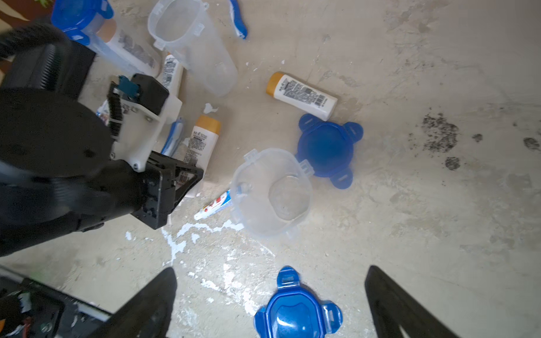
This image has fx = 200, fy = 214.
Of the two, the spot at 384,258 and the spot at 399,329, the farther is the spot at 384,258.
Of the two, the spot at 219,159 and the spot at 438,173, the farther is the spot at 219,159.
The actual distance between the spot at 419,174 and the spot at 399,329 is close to 27.4 cm.
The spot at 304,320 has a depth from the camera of 28.4 cm.
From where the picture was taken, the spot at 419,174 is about 29.1 cm away.
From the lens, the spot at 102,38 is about 31.9 cm away.
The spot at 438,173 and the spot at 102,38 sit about 55.7 cm from each other.
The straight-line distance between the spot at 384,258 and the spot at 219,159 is 29.8 cm.
